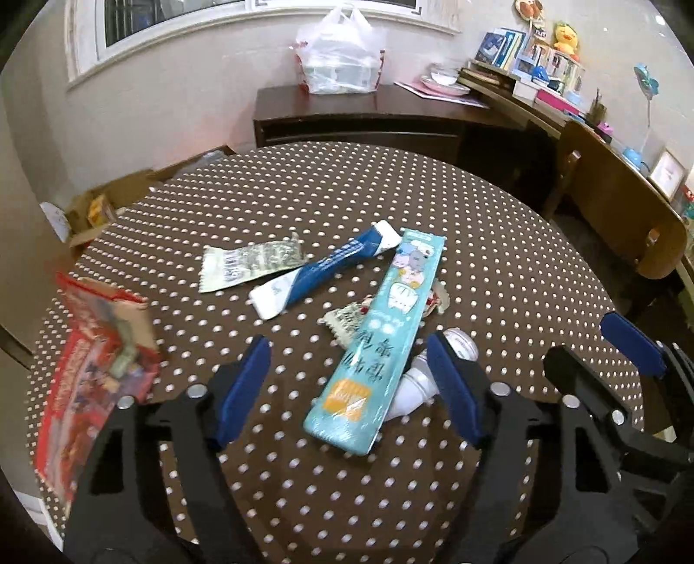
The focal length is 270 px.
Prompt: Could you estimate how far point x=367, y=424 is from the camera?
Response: approximately 10.3 centimetres

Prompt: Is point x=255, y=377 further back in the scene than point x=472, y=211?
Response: nope

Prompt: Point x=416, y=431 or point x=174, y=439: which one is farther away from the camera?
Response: point x=416, y=431

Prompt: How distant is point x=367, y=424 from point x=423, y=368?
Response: approximately 3.8 centimetres

